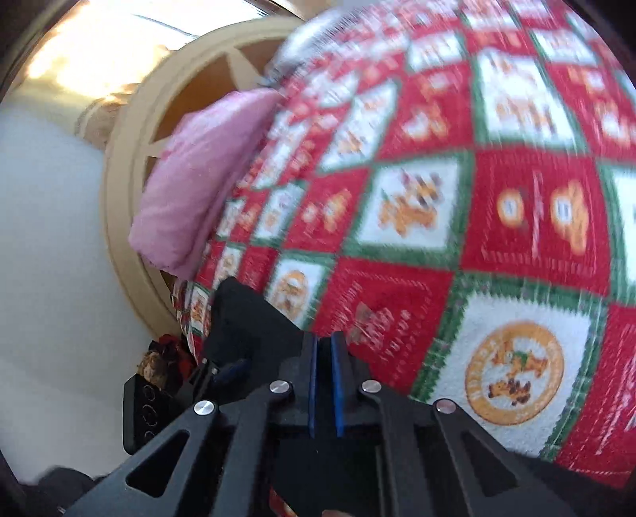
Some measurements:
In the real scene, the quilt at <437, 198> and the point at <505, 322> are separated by 9.1 cm, point to point.
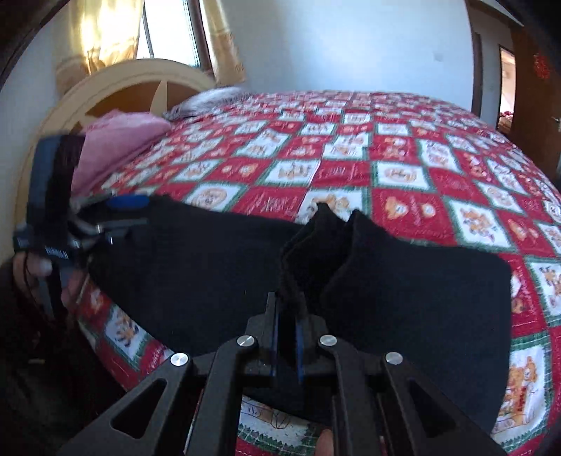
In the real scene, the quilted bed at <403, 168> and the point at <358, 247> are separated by 21.4 cm, point to point.
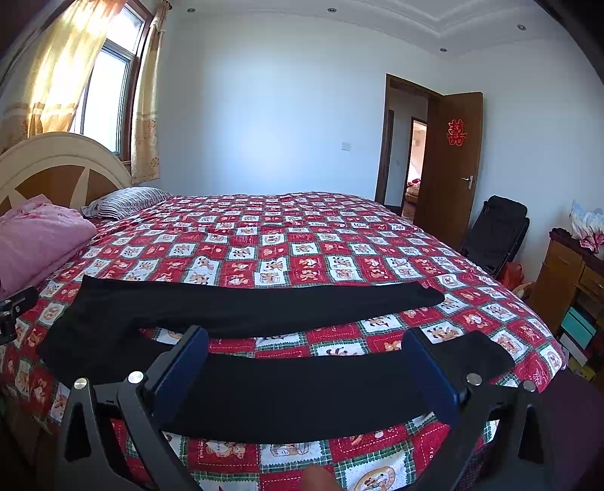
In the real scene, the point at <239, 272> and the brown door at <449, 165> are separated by 285.0 cm, point to point.
